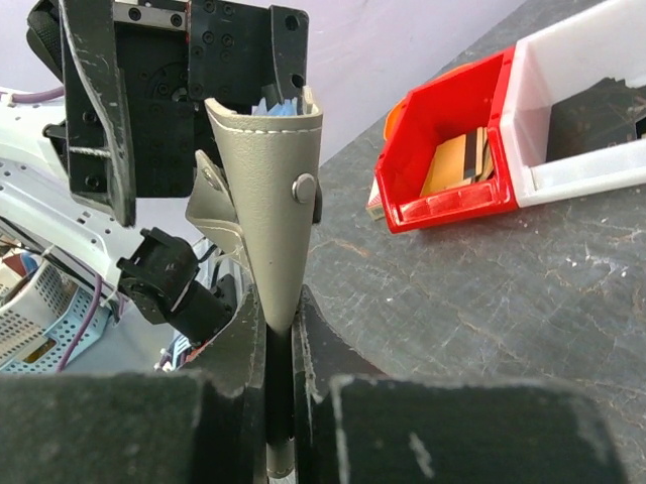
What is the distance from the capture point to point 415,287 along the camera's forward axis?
1.329 feet

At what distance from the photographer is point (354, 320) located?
0.422 metres

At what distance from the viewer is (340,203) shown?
0.599 meters

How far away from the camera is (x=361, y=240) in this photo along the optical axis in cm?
50.7

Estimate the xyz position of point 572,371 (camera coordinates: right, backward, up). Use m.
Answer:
(0.151, -0.276, -0.079)

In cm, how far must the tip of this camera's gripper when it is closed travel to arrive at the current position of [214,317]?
40.5

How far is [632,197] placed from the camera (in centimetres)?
33.8

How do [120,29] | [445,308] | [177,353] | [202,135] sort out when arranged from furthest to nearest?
[177,353]
[445,308]
[202,135]
[120,29]

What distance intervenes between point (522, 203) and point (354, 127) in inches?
18.64

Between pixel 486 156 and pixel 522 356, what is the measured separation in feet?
0.733

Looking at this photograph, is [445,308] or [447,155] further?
[447,155]

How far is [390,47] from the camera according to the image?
0.745m

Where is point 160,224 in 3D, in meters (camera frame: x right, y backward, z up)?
(-0.305, -0.798, 0.033)

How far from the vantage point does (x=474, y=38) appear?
2.535 feet

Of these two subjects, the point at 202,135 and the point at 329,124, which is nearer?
the point at 202,135

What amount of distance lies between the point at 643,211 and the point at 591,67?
0.173 metres

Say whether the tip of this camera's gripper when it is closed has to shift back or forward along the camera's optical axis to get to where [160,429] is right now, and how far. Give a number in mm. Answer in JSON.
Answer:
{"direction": "back", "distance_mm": 118}

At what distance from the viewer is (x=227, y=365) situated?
0.079 metres

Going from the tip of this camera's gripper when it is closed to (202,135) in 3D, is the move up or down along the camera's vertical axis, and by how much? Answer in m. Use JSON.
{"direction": "up", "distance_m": 0.076}

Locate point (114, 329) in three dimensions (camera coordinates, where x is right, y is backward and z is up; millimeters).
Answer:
(-390, -783, -164)

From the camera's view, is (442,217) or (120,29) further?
(442,217)

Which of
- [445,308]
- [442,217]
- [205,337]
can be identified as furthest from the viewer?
[205,337]

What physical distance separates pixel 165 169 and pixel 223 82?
0.181 ft

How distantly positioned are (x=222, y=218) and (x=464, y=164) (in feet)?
1.152

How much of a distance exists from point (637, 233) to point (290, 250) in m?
0.307

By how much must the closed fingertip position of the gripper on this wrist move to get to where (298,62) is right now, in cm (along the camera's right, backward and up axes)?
(0.1, -7.5, 11.0)

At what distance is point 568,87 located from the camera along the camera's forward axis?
44.2 centimetres
